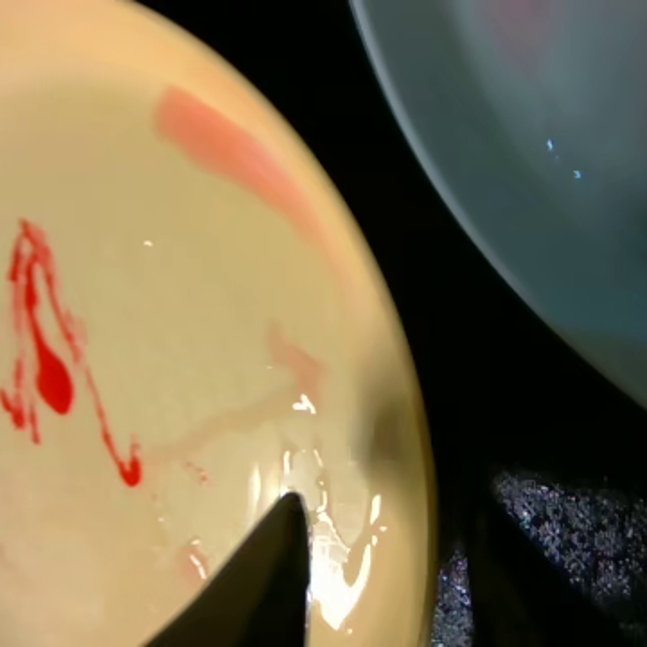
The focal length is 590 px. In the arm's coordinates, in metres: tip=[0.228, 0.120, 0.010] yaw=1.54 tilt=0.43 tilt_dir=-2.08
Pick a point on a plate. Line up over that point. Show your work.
Plate: at (108, 356)
Where the gripper would land: (389, 503)
Gap right in the picture ≈ -0.063 m
Gap up in the picture ≈ 0.020 m
Picture right, in the arm's axes = (cos(yaw), sin(yaw)) = (cos(1.54), sin(1.54)) = (0.031, 1.000)
Picture up, in the arm's axes = (-sin(yaw), cos(yaw)) = (-1.000, 0.031)
Move = gap right × picture right + gap up × picture up = -0.063 × (0.031, 1.000) + 0.020 × (-1.000, 0.031) = (-0.022, -0.062) m
Goal = tip + move = (0.228, 0.120) + (-0.022, -0.062) = (0.206, 0.058) m
Length of the move = √((-0.022)² + (-0.062)²) = 0.066 m
Already lined up (within 0.02 m)? 0.066 ≥ 0.02, so no
